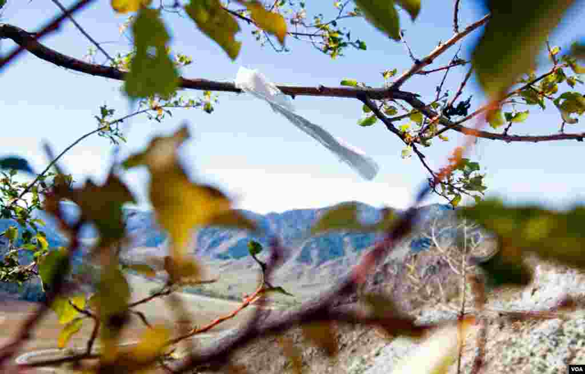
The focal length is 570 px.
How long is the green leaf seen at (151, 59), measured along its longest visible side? Roughly 0.045 m.
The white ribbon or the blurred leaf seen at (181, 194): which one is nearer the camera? That would be the blurred leaf.
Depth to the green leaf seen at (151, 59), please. 0.293 m.
